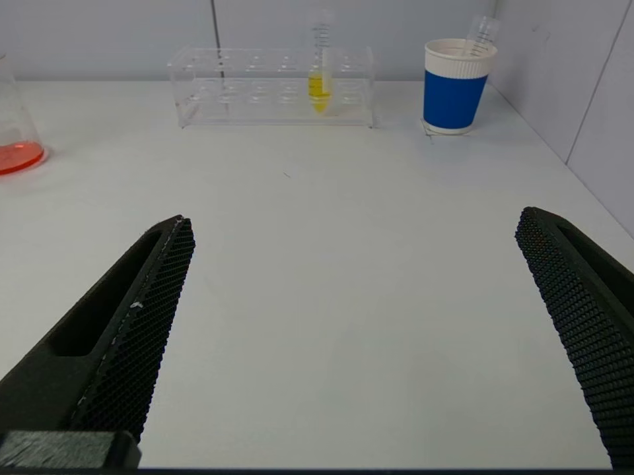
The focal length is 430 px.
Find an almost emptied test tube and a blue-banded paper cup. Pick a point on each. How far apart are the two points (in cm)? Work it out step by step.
Almost emptied test tube: pixel (475, 47), depth ≈ 48.7 cm
Blue-banded paper cup: pixel (455, 73), depth ≈ 45.4 cm
Offset across the image ≈ 5.5 cm
Depth offset = 48.7 − 45.4 = 3.3 cm
Total distance = √(offset across the image² + depth offset²) = √(5.5² + 3.3²) = 6.4 cm
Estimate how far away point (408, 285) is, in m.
0.31
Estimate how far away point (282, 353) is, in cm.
26.3
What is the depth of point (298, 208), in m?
0.39
